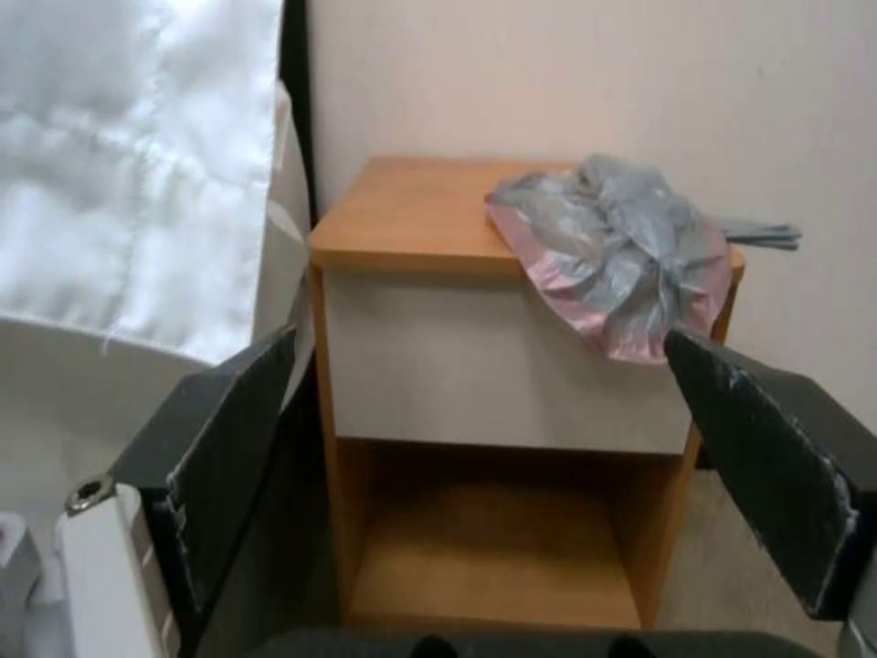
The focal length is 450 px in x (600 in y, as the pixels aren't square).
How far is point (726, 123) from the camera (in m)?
0.66
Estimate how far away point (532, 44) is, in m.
0.64
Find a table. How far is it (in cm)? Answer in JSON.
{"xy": [410, 216], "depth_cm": 46.7}
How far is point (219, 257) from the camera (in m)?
0.14
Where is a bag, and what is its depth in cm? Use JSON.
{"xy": [622, 248], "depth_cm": 37.3}
